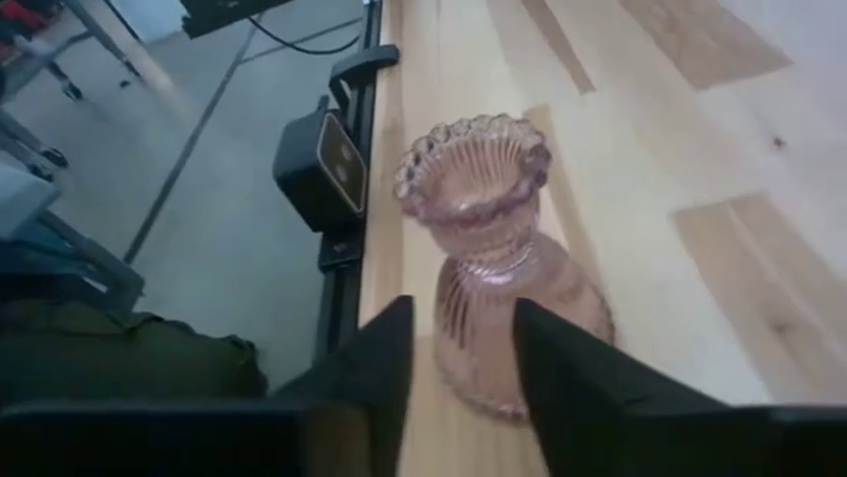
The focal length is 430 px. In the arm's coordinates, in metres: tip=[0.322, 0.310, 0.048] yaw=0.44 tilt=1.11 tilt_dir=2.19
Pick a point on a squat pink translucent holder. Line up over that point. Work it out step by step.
Squat pink translucent holder: at (496, 265)
Where the gripper would land: (501, 379)
Offset right in the picture ≈ 0.010 m
Offset up in the picture ≈ 0.011 m
Picture right, in the arm's axes = (cos(yaw), sin(yaw)) = (cos(0.44), sin(0.44)) = (0.905, 0.426)
Picture up, in the arm's axes = (-sin(yaw), cos(yaw)) = (-0.426, 0.905)
Move = offset right × picture right + offset up × picture up = 0.010 × (0.905, 0.426) + 0.011 × (-0.426, 0.905) = (0.004, 0.014) m
Goal = tip + move = (0.322, 0.310) + (0.004, 0.014) = (0.326, 0.324) m
Length of the move = √(0.004² + 0.014²) = 0.015 m
Lined up before moving (within 0.02 m)? 0.015 < 0.02, so yes
